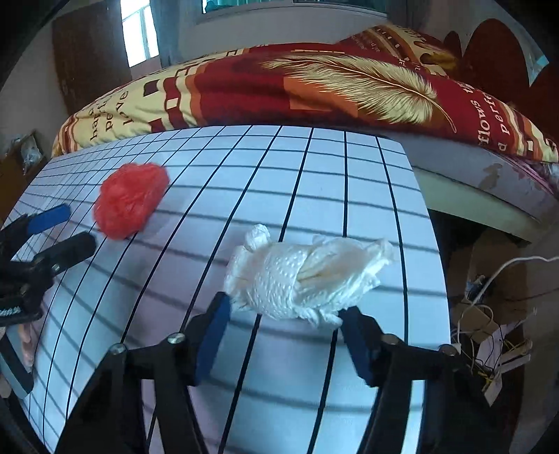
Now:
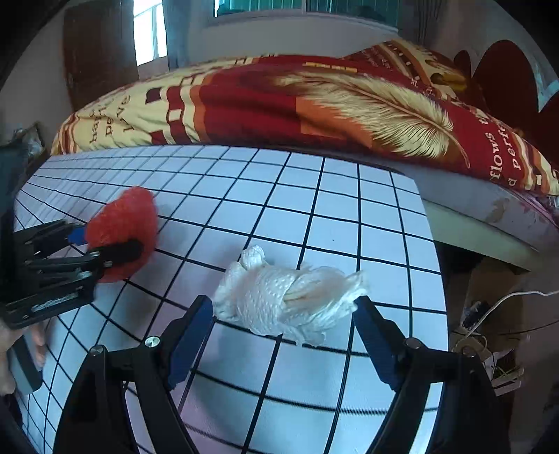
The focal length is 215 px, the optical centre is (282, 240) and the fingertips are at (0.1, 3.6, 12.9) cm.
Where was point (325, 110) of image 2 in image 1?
[311, 86]
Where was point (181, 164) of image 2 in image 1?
[180, 144]
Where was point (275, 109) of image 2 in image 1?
[265, 89]
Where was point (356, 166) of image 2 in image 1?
[343, 134]
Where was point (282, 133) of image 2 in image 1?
[273, 110]
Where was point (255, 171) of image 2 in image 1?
[249, 142]
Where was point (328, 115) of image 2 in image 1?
[314, 89]
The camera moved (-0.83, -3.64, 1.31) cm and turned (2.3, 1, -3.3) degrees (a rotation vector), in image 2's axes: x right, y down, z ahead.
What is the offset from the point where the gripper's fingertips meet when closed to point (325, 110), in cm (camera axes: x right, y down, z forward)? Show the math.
Same point in image 1: (311, 86)
Lens distortion: too large to triangulate
Depth ≈ 25.6 cm
Right of the camera ≈ 6.0 cm
Down from the camera ≈ -18.2 cm
Offset = (right, down, depth) - fingertips = (6.0, -18.2, 25.6) - (0.1, 3.6, 12.9) = (5.9, -21.8, 12.7) cm
Between the fingers? no
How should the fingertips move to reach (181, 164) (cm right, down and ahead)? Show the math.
Same point in image 1: (180, 144)
Lens distortion: too large to triangulate
Depth ≈ 26.5 cm
Right of the camera ≈ -14.2 cm
Down from the camera ≈ -10.8 cm
Offset = (right, down, depth) - fingertips = (-14.2, -10.8, 26.5) - (0.1, 3.6, 12.9) = (-14.3, -14.4, 13.6) cm
Between the fingers? no
